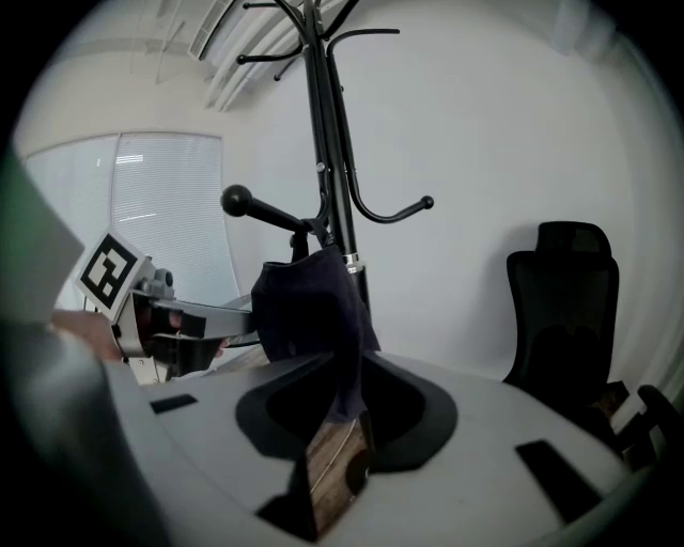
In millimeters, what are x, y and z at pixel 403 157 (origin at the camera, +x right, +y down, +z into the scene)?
(282, -547, 654)

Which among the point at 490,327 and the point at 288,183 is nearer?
the point at 490,327

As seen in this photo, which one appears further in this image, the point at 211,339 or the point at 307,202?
the point at 307,202

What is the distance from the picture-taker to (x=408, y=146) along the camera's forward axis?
2.051 ft

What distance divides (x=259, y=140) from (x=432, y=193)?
1.701 meters

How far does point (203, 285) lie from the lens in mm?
1261

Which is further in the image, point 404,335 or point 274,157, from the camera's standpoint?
point 274,157

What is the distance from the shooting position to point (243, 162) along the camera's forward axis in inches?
57.02

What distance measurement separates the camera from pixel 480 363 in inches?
25.29

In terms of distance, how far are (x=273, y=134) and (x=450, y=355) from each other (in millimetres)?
2133

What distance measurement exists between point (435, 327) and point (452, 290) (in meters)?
0.227

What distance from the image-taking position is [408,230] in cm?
74.0

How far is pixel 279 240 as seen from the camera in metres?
1.321

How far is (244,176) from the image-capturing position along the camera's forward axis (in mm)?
1472

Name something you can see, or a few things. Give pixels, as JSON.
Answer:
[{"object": "office chair", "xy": [561, 310]}]

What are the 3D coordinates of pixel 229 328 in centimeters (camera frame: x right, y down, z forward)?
(-11.5, 5.7, 13.6)

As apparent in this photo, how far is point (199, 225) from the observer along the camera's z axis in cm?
120.6

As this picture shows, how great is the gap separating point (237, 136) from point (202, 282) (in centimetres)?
168.9
